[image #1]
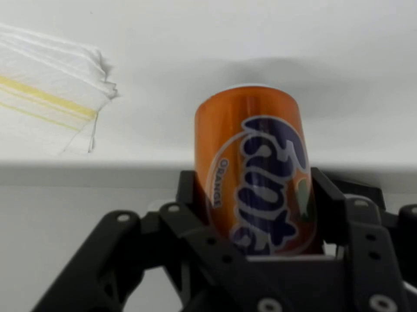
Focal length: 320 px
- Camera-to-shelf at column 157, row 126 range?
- ~269 mm
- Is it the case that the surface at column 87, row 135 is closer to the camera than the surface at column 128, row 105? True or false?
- false
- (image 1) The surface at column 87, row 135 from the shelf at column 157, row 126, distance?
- ~69 mm
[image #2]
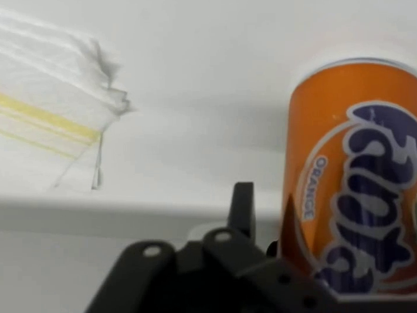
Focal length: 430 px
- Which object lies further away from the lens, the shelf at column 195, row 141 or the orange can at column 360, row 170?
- the shelf
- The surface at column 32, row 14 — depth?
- ~162 mm
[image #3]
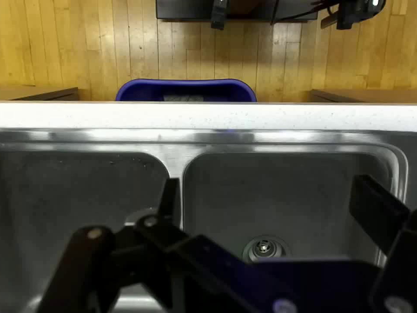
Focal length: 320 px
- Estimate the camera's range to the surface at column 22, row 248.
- ~697 mm
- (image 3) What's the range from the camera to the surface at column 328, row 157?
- ~646 mm
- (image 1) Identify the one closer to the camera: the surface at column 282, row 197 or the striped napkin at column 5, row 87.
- the surface at column 282, row 197
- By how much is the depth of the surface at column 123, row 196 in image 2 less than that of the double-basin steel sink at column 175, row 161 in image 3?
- 222 mm
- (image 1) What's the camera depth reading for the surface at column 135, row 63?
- ~196 mm
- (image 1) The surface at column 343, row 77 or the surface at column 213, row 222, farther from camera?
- the surface at column 343, row 77
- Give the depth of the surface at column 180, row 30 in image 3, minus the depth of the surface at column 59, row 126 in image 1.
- 1125 mm
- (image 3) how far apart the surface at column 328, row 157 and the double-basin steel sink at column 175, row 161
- ~320 mm
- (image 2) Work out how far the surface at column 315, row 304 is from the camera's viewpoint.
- ~82 mm
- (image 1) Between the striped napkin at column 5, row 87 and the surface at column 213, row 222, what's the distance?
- ~185 mm
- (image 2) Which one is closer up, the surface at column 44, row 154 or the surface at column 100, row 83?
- the surface at column 100, row 83
